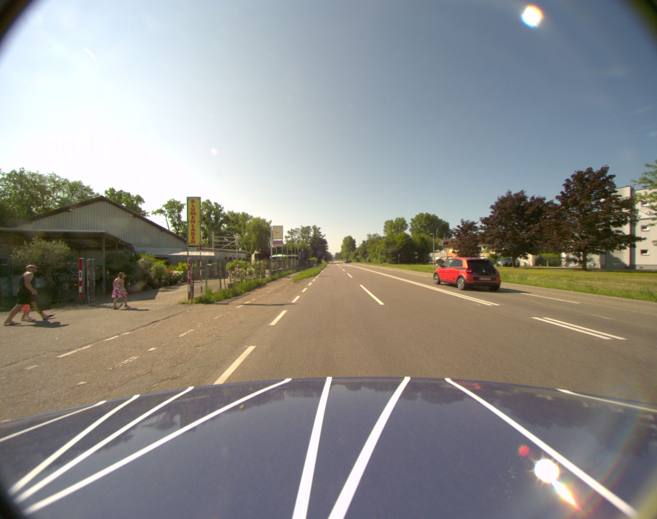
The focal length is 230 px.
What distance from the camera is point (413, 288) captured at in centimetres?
1218

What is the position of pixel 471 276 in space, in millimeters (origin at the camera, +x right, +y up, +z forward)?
(6052, -631, 9822)

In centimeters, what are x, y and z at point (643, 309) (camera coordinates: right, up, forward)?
(1023, -153, 752)

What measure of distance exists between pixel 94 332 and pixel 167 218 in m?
86.7

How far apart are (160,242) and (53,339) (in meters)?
23.6

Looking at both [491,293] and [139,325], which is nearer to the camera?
[139,325]

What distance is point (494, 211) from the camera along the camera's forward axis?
32679mm

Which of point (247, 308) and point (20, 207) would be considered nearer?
point (247, 308)

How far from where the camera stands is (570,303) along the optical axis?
27.3ft

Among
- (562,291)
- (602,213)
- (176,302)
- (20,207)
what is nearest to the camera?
(176,302)

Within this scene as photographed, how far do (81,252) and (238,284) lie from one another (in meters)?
17.8

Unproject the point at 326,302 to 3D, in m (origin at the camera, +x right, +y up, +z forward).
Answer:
(-0.14, -1.57, 8.98)

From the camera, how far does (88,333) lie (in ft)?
20.4

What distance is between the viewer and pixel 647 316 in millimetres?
6516

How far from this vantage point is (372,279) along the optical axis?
59.3 feet

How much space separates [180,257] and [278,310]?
19.8 metres

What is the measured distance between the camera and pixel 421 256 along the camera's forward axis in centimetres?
6913

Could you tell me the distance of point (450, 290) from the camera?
1137 cm

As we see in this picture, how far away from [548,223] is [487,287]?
2331 centimetres

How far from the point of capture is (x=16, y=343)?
5530 mm

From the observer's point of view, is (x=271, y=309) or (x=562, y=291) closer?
(x=271, y=309)

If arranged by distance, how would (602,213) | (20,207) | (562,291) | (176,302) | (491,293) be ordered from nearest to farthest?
(491,293), (176,302), (562,291), (602,213), (20,207)

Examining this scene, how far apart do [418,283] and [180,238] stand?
25801 millimetres
